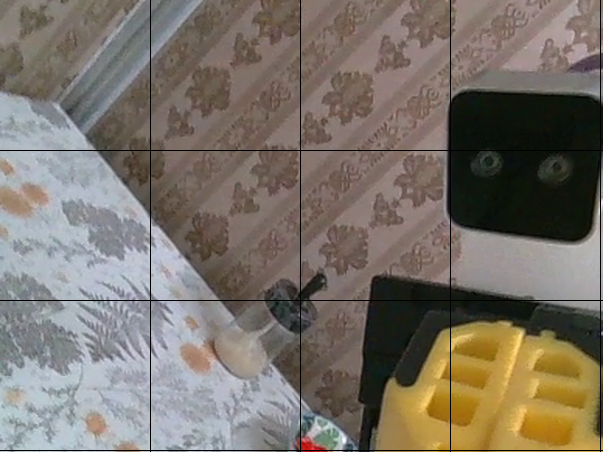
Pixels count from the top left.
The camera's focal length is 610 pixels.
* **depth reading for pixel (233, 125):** 83.3 cm
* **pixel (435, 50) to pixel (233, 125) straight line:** 28.0 cm
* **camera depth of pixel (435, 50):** 74.2 cm
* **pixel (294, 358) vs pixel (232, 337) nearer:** pixel (232, 337)
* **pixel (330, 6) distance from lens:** 78.2 cm
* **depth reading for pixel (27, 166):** 68.1 cm
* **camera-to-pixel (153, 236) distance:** 77.7 cm
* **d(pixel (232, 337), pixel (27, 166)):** 28.9 cm
